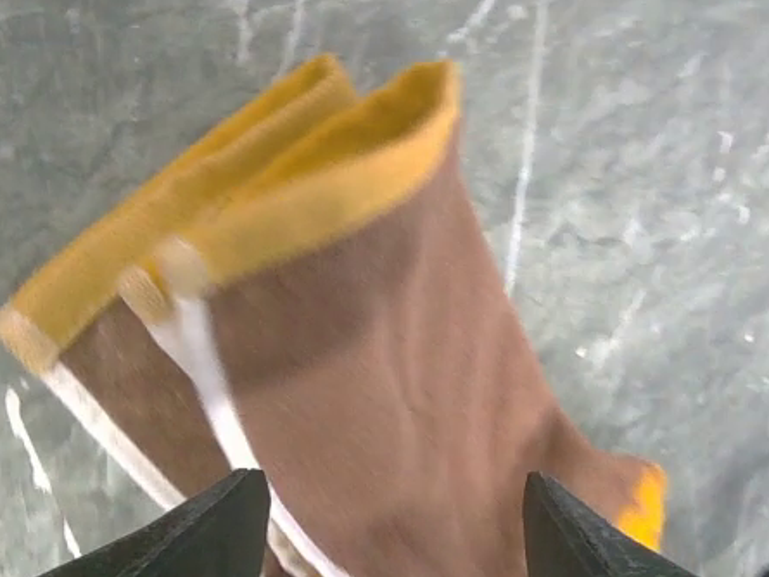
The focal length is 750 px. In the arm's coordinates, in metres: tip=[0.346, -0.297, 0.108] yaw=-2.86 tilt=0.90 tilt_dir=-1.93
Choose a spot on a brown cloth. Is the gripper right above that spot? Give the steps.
Brown cloth: at (310, 351)
Going straight down, the gripper lands at: (243, 416)
Error right in the picture: about 0.020 m
Error up in the picture: about 0.017 m
Picture right, in the arm's axes = (cos(yaw), sin(yaw)) = (cos(-2.86), sin(-2.86)) = (-0.961, -0.278)
Picture up, in the arm's axes = (-sin(yaw), cos(yaw)) = (0.278, -0.961)
Move = error right * picture right + error up * picture up = 0.020 * (-0.961, -0.278) + 0.017 * (0.278, -0.961) = (-0.014, -0.022) m
New position = tip + move = (0.346, -0.297) + (-0.014, -0.022) = (0.332, -0.319) m
Length of the move = sqrt((-0.014)^2 + (-0.022)^2) = 0.026 m
Lined up (within 0.02 m)? 0.026 >= 0.02, so no
